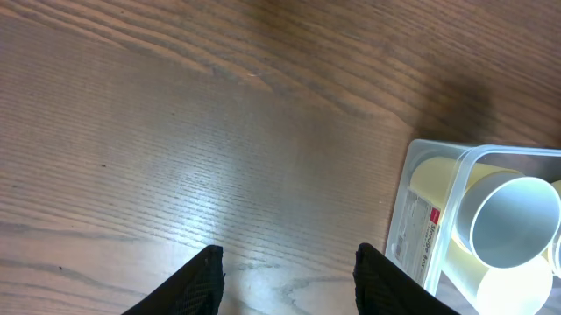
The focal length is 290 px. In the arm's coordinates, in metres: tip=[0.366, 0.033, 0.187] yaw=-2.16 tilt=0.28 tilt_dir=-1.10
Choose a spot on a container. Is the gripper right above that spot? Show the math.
Container: at (423, 218)
Going straight down, the gripper lands at: (254, 149)
Error right in the picture ~ 0.147 m
Error up in the picture ~ -0.052 m
Picture right, in the arm's axes = (cos(yaw), sin(yaw)) = (cos(-2.16), sin(-2.16)) = (-0.556, -0.831)
Picture up, in the arm's axes = (-sin(yaw), cos(yaw)) = (0.831, -0.556)
Move = error right * picture right + error up * picture up = 0.147 * (-0.556, -0.831) + (-0.052) * (0.831, -0.556) = (-0.125, -0.093) m
New position = tip + move = (0.366, 0.033) + (-0.125, -0.093) = (0.241, -0.060) m
Distance to move = sqrt((-0.125)**2 + (-0.093)**2) = 0.156 m
Lined up (within 0.02 m)? 0.156 >= 0.02, so no
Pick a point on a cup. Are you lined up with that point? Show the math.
Cup: at (509, 211)
Going straight down, the gripper lands at: (254, 149)
Error right in the picture ~ 0.207 m
Error up in the picture ~ -0.038 m
Picture right, in the arm's axes = (cos(yaw), sin(yaw)) = (cos(-2.16), sin(-2.16)) = (-0.556, -0.831)
Picture up, in the arm's axes = (-sin(yaw), cos(yaw)) = (0.831, -0.556)
Move = error right * picture right + error up * picture up = 0.207 * (-0.556, -0.831) + (-0.038) * (0.831, -0.556) = (-0.147, -0.151) m
New position = tip + move = (0.366, 0.033) + (-0.147, -0.151) = (0.219, -0.118) m
Distance to move = sqrt((-0.147)**2 + (-0.151)**2) = 0.211 m
Lined up (within 0.02 m)? 0.211 >= 0.02, so no
